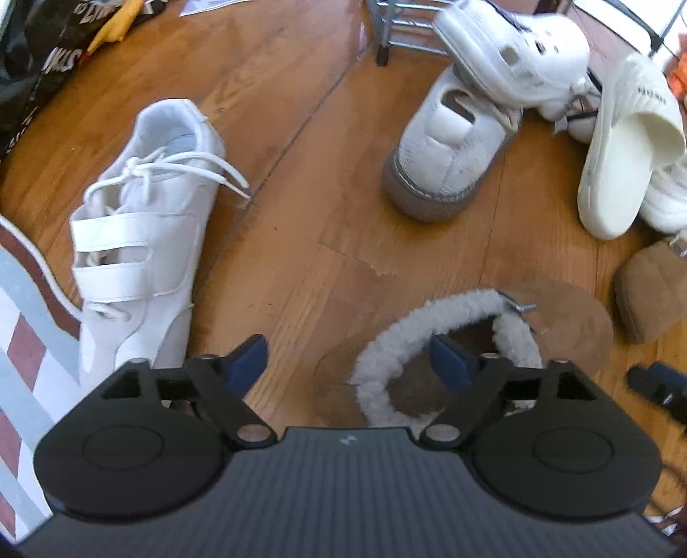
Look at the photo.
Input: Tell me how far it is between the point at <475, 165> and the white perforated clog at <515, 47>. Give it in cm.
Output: They're about 11.6 cm apart.
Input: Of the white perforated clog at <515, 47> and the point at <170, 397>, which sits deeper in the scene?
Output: That would be the white perforated clog at <515, 47>.
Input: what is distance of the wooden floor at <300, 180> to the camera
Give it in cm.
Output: Around 28.5 cm.
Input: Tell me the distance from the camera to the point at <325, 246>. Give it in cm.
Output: Somewhere near 26.4 cm.
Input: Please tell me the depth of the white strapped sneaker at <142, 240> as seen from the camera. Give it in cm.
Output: Approximately 16.1 cm.
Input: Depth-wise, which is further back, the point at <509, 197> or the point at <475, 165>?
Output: The point at <509, 197> is farther.
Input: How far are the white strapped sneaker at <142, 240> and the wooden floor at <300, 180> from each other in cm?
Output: Roughly 15.9 cm in a straight line.
